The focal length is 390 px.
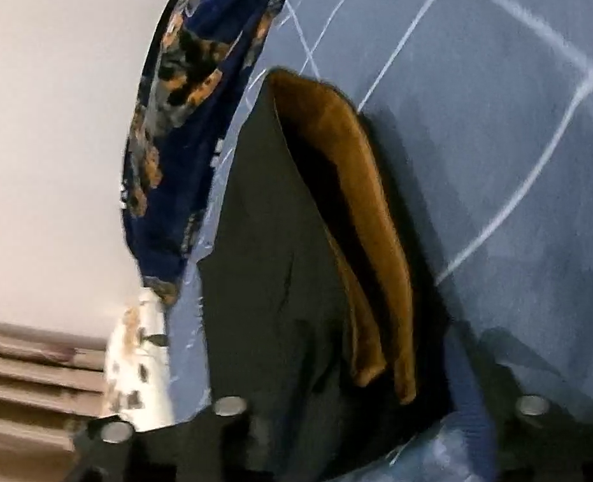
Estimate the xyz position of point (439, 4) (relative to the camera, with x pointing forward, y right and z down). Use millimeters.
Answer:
(169, 69, -125)

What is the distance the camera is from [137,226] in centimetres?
73.8

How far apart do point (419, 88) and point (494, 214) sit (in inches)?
3.31

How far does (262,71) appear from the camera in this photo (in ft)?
1.468

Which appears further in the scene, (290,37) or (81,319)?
(81,319)

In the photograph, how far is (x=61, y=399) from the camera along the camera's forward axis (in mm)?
1095

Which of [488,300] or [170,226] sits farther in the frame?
[170,226]

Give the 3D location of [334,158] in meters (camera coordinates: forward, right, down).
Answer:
(0.193, 0.018, -0.041)

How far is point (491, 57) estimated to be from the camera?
0.441ft

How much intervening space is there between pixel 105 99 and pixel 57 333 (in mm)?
978

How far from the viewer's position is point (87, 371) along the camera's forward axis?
1.208 m

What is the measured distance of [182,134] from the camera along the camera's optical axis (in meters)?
0.552

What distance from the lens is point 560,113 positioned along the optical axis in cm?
10.3

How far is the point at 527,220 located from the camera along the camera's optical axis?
11.4cm

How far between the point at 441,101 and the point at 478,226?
0.213ft

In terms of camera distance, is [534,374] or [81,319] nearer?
[534,374]

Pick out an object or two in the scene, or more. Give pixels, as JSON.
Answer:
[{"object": "pants", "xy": [277, 281]}]

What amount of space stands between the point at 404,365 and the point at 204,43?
19.41 inches
